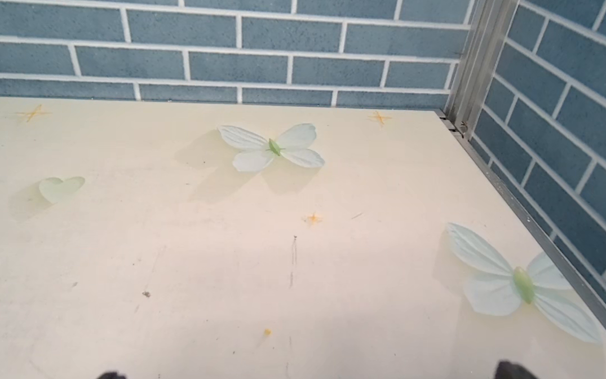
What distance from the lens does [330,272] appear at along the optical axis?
27.7cm

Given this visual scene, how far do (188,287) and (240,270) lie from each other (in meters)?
0.036

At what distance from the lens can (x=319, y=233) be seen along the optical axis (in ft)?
1.010

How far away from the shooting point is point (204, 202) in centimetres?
32.3

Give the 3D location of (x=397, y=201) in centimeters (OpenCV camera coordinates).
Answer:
(8.6, 0.9, 34.8)

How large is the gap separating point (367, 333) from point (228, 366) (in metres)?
0.087

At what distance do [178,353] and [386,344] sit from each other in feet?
0.405

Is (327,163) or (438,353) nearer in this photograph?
(438,353)

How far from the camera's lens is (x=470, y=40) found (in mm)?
461

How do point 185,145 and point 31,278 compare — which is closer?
point 31,278

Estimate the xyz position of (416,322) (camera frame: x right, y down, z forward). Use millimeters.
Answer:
(74, 80, 252)

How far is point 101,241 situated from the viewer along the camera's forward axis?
278 millimetres

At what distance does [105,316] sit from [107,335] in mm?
13

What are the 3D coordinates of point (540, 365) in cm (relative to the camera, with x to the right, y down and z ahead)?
(14.5, 9.9, 23.9)

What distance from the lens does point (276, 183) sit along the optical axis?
0.353 metres

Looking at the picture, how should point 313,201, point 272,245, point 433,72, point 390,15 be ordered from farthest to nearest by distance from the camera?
point 433,72 → point 390,15 → point 313,201 → point 272,245

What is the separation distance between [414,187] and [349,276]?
0.130 m

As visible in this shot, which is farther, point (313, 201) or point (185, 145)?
point (185, 145)

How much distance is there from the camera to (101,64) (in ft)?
1.439

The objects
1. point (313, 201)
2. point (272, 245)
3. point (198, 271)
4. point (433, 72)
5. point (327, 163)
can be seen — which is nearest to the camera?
point (198, 271)

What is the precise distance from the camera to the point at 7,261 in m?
0.257

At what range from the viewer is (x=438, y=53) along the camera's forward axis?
0.473m

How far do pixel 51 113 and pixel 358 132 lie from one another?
33.2 centimetres
